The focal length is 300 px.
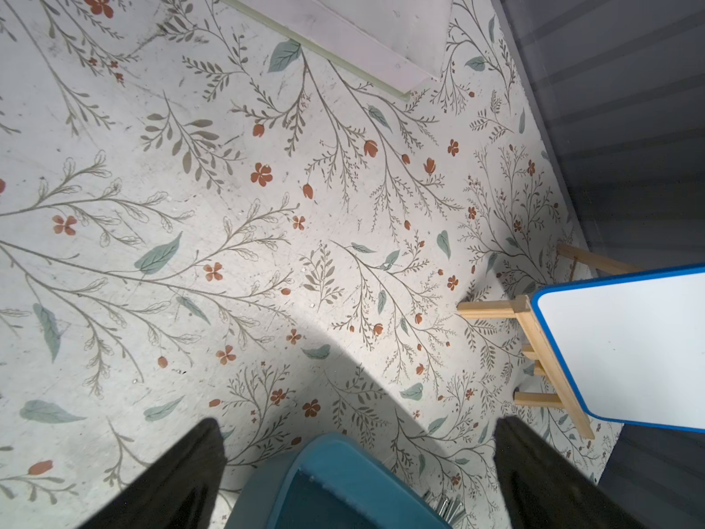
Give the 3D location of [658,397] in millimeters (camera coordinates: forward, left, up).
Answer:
(291, -305, -124)

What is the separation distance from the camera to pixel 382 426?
0.316 meters

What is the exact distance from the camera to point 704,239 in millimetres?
393

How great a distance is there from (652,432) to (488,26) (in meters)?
0.830

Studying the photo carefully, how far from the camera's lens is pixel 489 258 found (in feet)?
1.232

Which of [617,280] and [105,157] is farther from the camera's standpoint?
[617,280]

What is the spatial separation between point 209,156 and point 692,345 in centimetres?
41.2

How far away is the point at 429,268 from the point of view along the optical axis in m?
0.328

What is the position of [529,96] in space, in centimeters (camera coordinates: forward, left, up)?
(40.6, -24.5, 21.7)

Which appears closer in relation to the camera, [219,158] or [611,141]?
[219,158]

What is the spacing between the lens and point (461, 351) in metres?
0.366

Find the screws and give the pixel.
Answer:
(445,508)

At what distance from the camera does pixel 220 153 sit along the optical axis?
220mm

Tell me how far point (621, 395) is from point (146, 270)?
1.504ft

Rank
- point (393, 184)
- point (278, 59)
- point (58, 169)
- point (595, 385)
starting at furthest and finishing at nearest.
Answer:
point (595, 385)
point (393, 184)
point (278, 59)
point (58, 169)

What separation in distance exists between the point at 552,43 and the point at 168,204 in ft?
1.516

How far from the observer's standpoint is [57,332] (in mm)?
186

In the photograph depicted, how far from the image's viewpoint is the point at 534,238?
418 mm
